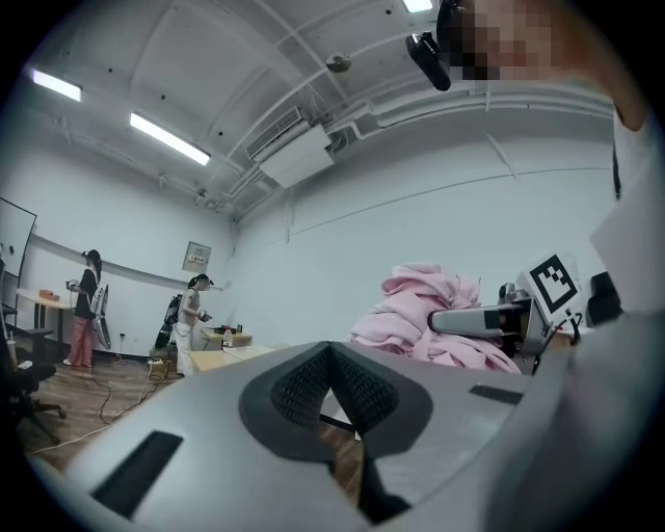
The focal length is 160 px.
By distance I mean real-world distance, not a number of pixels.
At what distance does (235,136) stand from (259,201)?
1.183m

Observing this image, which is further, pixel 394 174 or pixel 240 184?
pixel 240 184

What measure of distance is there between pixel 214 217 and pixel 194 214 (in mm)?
429

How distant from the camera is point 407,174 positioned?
1455 mm

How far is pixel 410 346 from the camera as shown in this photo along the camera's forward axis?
16.9 cm

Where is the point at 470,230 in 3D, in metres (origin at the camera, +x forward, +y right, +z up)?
(1.037, 1.134, 0.295)

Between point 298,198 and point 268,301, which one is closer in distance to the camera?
point 268,301

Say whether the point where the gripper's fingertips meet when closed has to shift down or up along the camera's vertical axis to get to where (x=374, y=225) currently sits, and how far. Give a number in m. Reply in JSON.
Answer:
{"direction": "up", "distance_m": 0.452}

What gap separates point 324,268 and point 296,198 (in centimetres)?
135.0

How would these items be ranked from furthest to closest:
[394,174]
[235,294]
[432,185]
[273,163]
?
[235,294] → [273,163] → [394,174] → [432,185]

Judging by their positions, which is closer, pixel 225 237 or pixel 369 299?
pixel 369 299

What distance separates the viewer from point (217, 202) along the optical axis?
8.590 ft

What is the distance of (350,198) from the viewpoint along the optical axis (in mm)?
1767

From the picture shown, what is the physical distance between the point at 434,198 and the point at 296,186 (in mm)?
2091

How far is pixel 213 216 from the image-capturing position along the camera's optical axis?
9.252ft

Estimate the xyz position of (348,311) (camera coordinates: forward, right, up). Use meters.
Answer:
(1.431, 0.152, -0.424)

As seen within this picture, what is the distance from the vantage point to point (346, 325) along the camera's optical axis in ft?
4.601

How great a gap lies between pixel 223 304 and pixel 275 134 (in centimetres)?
303.1

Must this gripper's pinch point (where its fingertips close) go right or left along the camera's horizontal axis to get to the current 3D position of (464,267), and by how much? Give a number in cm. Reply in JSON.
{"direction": "right", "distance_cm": 102.2}

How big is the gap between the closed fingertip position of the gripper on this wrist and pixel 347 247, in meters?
1.529

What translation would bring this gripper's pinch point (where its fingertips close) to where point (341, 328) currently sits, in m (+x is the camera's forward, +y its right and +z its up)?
(1.310, 0.077, -0.540)

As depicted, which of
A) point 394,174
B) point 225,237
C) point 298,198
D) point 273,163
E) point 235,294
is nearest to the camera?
point 394,174

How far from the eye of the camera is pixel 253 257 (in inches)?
100.67

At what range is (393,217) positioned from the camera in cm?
143.3

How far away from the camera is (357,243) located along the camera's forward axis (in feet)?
5.132

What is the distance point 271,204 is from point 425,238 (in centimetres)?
258.2

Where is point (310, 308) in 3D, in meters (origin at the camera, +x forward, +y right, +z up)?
(1.665, -0.239, -0.458)
